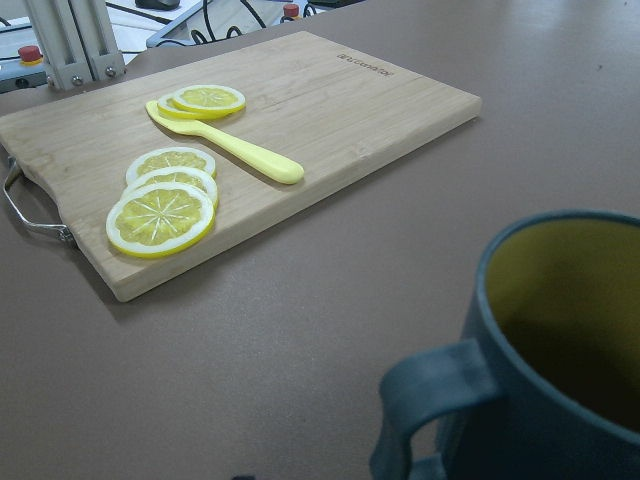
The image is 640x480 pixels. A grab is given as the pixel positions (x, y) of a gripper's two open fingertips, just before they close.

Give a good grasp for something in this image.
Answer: [[96, 215], [235, 211]]

